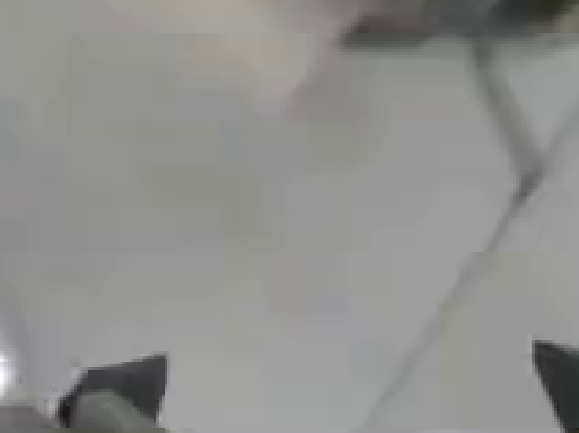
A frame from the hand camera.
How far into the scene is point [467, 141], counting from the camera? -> 58.1 cm
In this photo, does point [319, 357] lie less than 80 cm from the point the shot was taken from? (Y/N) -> Y
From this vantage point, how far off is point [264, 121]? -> 50.9 cm
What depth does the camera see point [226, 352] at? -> 51.7 cm
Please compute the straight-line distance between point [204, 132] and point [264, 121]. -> 3.7 cm
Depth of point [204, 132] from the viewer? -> 49.2 cm
